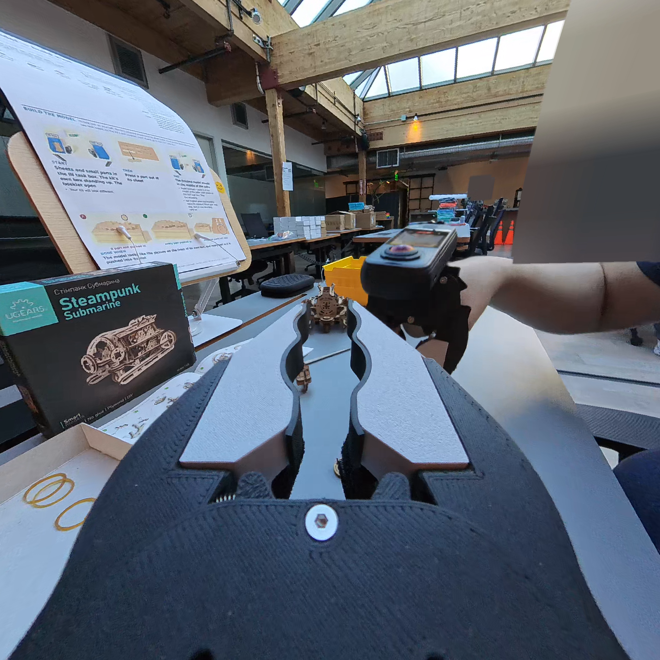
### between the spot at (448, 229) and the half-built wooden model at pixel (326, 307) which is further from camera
half-built wooden model at pixel (326, 307)

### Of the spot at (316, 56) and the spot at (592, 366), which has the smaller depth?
spot at (592, 366)

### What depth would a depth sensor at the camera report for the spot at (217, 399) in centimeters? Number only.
8.0

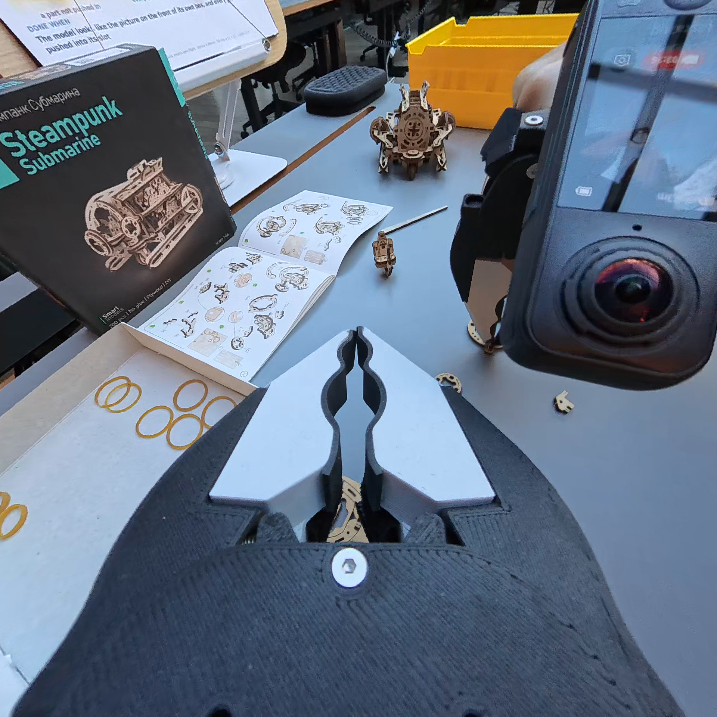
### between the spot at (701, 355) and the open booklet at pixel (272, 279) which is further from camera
open booklet at pixel (272, 279)

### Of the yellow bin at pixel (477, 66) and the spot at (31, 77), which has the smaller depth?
spot at (31, 77)

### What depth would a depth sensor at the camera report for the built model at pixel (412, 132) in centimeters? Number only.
39.7

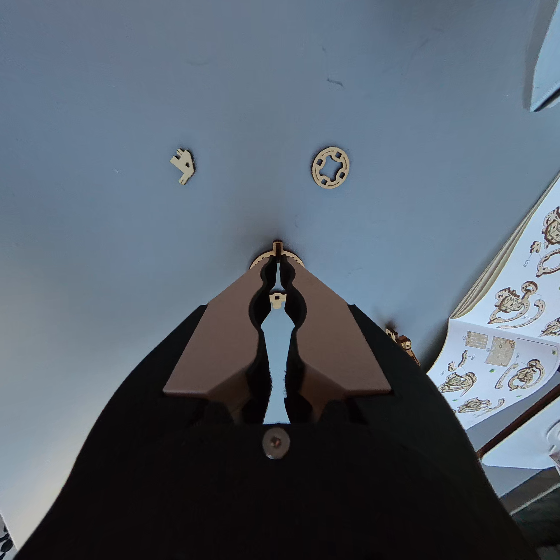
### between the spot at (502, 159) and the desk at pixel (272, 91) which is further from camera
spot at (502, 159)

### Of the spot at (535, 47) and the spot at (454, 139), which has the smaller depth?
spot at (535, 47)

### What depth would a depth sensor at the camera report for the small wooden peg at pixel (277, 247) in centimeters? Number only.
15.3

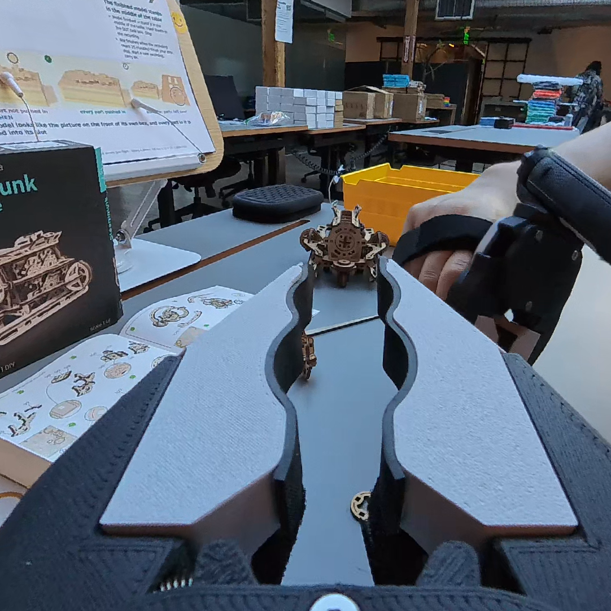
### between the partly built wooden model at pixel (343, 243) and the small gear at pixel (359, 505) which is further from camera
partly built wooden model

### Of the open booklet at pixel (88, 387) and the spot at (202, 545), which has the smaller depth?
spot at (202, 545)

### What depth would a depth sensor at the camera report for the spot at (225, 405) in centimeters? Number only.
8.5

